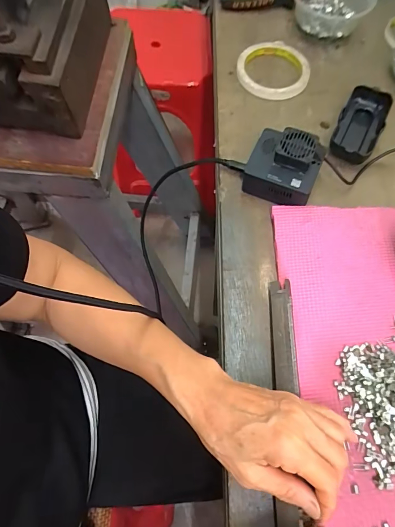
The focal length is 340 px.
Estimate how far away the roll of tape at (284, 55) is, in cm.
46.4
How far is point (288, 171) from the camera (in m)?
0.36
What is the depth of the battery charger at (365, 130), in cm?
42.2
